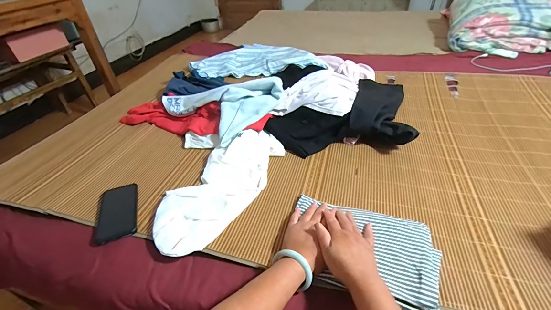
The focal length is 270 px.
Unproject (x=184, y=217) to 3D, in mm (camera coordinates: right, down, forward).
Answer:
(-194, 133, 567)

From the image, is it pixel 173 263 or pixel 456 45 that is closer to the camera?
pixel 173 263

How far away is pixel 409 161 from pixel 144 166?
72.4 centimetres

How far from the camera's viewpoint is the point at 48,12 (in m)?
1.155

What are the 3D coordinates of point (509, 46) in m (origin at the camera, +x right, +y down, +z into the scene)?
(1.055, -0.492, 1.207)

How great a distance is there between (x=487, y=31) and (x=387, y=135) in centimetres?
92.2

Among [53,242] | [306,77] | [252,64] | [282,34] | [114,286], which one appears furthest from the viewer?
[282,34]

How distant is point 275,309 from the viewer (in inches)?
14.82

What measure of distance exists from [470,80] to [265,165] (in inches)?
35.45

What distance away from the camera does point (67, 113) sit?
1.764 metres

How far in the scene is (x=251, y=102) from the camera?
2.666 ft

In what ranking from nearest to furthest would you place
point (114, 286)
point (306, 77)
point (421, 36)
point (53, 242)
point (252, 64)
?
point (114, 286) < point (53, 242) < point (306, 77) < point (252, 64) < point (421, 36)

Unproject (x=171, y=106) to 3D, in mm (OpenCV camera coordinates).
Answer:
(-352, -165, 902)

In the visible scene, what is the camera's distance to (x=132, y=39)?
7.079 ft

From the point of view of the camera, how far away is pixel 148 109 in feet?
3.000

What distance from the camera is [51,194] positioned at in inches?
25.19

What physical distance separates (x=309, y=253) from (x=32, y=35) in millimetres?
1511

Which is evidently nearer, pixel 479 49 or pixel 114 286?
pixel 114 286

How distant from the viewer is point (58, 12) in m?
1.186

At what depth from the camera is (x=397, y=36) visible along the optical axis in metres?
1.560

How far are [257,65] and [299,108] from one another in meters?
0.490

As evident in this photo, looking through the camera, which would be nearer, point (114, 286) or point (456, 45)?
point (114, 286)

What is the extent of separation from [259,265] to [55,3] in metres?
1.406
